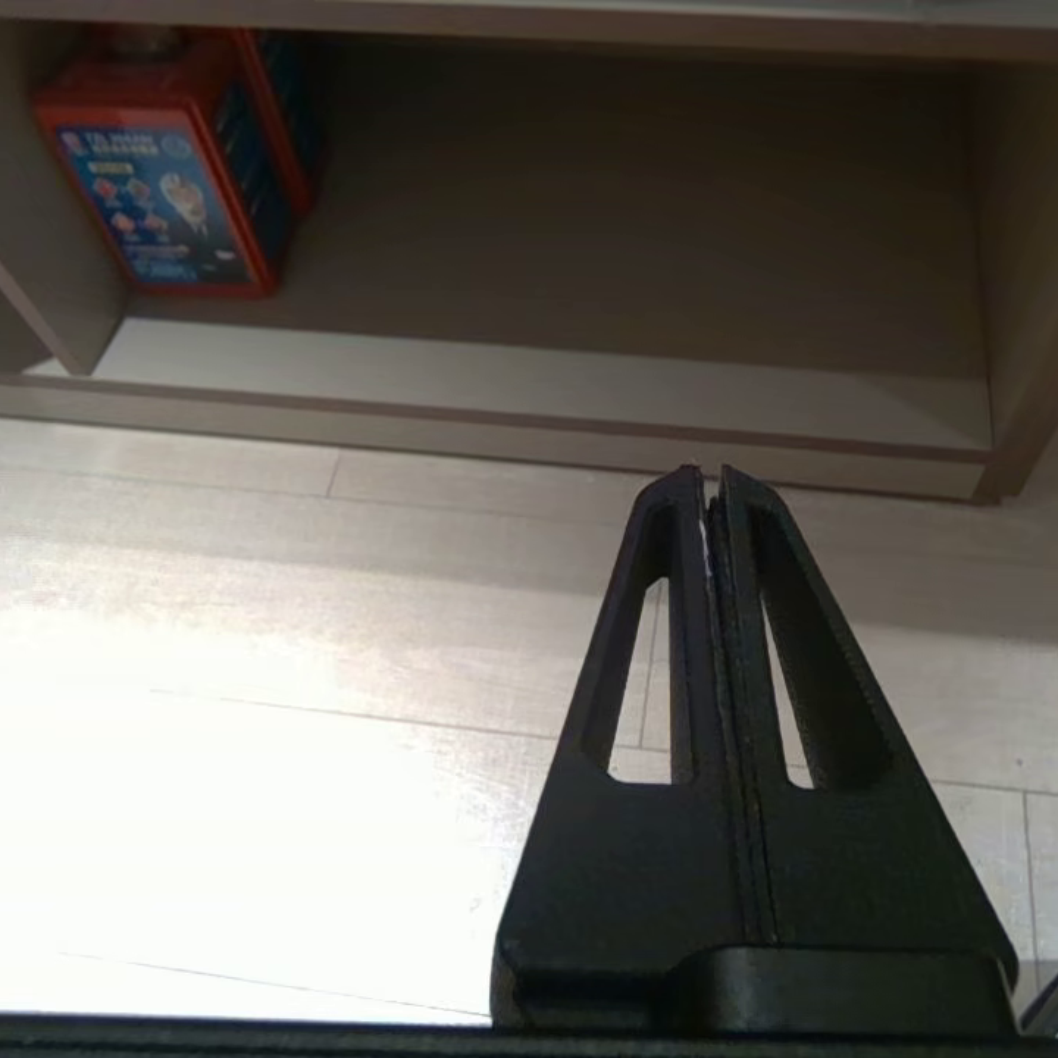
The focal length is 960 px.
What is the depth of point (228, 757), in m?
0.736
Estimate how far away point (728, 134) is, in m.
0.960
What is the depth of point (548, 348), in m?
0.836
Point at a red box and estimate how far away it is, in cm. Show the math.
Location: (153, 122)
Edges: (89, 208), (268, 138)
Size in the image = sqrt((268 - 89)**2 + (208 - 138)**2) = 192 px
Physical size ~ 16.0 cm
Depth = focal length * physical size / size in the image = 960 * 16.0 / 192 = 80.0 cm
